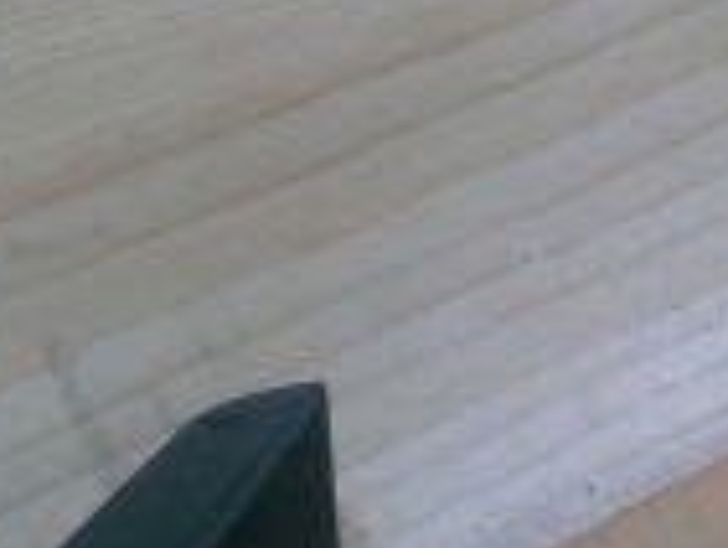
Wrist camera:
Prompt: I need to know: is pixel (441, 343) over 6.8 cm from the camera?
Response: Yes

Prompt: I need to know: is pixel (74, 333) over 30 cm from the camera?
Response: No

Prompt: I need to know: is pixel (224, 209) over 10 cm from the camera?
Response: Yes

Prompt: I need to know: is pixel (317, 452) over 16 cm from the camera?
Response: No

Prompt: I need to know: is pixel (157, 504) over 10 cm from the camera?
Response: No

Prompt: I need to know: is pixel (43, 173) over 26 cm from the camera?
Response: No

